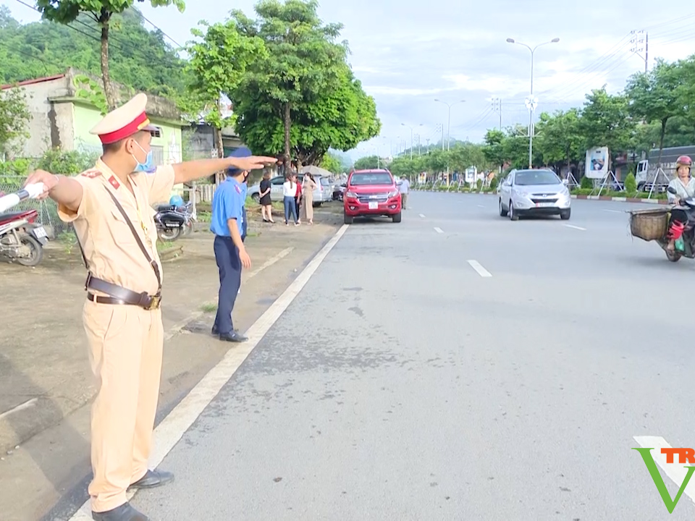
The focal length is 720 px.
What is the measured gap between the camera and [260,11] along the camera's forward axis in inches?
965

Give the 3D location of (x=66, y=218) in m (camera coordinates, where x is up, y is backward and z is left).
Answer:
(0.18, -3.07, 1.20)

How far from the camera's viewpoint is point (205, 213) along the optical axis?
23502 mm

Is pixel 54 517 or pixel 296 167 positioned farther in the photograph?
pixel 296 167

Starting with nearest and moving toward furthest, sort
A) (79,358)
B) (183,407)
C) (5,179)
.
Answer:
(183,407) → (79,358) → (5,179)

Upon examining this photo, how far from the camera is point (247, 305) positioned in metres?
8.61

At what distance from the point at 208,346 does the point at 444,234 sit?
450 inches

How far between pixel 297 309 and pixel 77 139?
12864mm

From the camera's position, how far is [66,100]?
18645 millimetres

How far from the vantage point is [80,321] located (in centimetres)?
699

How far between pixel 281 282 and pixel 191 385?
198 inches

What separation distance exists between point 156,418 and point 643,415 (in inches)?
120

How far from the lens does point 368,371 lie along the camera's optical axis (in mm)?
5526

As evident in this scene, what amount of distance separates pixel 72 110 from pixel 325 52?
928 cm

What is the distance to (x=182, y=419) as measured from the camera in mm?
4574

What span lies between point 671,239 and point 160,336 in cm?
917

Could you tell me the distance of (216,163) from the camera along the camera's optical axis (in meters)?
3.76

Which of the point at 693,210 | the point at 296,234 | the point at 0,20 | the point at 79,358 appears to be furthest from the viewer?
the point at 0,20

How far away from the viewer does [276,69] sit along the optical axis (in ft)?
79.8

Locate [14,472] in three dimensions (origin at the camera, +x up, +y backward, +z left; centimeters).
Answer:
(-114, -386, 178)

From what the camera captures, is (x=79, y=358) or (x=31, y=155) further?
(x=31, y=155)

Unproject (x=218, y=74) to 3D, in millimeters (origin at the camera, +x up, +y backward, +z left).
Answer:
(4409, -17006, 3040)

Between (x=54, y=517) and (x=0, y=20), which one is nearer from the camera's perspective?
(x=54, y=517)
